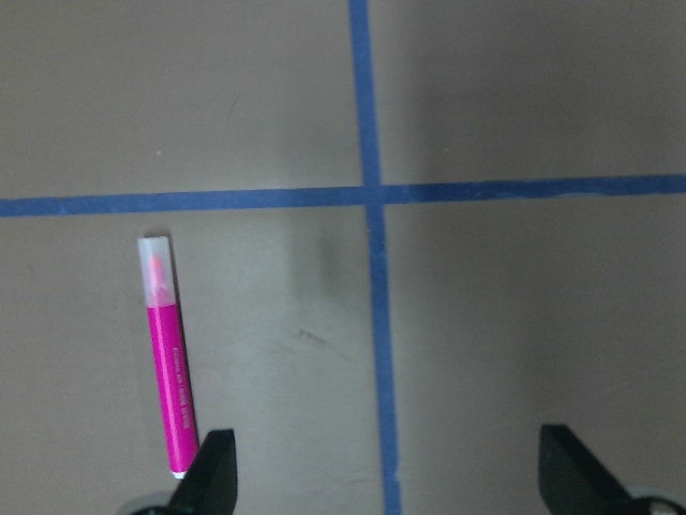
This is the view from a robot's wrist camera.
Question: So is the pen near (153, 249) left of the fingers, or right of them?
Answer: In this image, the pen near (153, 249) sits on the gripper's left.

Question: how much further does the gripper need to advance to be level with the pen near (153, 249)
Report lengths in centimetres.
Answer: In the pointing direction, the distance still to close between the jaws and the pen near (153, 249) is 11.0 centimetres.

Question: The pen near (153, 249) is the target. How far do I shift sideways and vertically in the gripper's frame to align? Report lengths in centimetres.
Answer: Aligning the claw with the pen near (153, 249) in the end effector's frame takes 11.6 centimetres left and 5.1 centimetres up.

